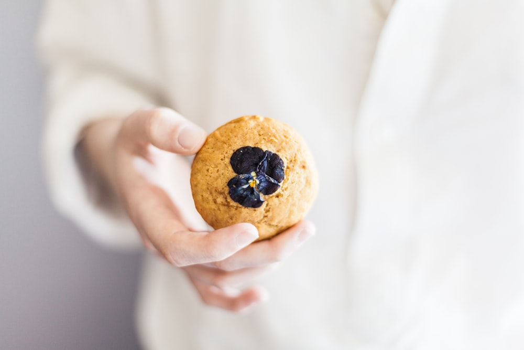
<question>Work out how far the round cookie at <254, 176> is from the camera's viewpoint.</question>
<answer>31.5 cm</answer>
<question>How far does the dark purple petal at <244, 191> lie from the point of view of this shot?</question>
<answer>31.8 cm</answer>
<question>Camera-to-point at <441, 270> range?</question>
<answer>41.7 cm</answer>
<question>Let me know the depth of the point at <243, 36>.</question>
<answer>42.0 cm</answer>
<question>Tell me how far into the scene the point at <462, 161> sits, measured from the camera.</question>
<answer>40.2 cm</answer>
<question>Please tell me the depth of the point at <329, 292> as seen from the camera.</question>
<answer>44.2 cm</answer>
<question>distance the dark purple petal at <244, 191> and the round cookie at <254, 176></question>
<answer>1.0 cm</answer>
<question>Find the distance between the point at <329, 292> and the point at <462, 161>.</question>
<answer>13.0 cm</answer>
